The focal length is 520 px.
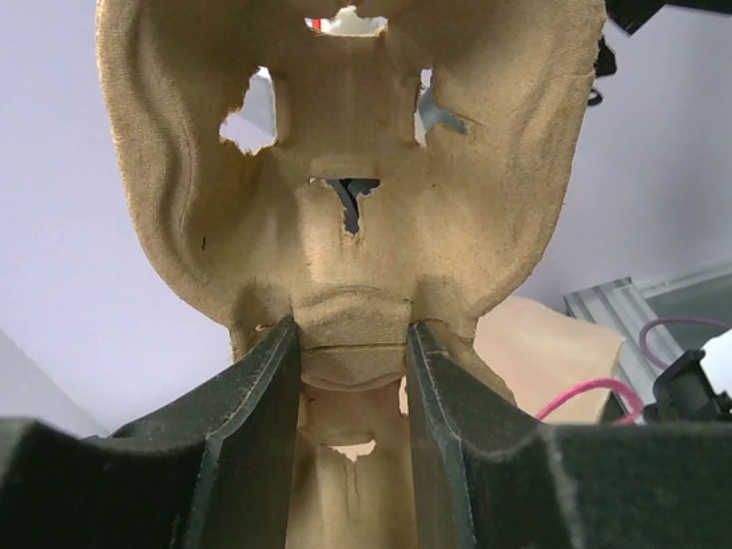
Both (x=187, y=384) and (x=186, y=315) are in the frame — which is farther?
(x=187, y=384)

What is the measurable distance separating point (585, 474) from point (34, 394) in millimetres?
875

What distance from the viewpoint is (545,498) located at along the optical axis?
38mm

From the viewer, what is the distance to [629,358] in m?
0.621

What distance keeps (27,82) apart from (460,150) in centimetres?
58.7

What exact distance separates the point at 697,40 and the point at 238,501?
650 mm

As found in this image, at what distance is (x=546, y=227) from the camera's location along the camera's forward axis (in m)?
0.129

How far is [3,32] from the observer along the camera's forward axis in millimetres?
522

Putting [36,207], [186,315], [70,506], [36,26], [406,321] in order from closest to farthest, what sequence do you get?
[70,506] < [406,321] < [36,26] < [36,207] < [186,315]

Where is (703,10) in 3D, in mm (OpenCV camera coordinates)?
(145, -114, 218)

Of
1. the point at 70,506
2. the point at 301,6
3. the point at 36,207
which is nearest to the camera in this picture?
the point at 70,506

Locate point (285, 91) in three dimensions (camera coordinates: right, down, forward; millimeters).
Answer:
(-21, -49, 139)

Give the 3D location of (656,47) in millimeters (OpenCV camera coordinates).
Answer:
(307, -240, 538)

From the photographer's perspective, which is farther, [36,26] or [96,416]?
[96,416]

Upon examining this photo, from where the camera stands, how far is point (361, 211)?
149mm

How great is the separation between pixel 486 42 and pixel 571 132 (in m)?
0.028

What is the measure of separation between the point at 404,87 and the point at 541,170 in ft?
0.144

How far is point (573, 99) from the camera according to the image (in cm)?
11.2

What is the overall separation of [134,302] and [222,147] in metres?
0.652

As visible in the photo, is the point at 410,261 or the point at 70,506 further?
the point at 410,261

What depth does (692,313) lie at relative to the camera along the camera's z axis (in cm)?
64.0

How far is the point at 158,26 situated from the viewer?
4.10 inches

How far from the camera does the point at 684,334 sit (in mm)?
618
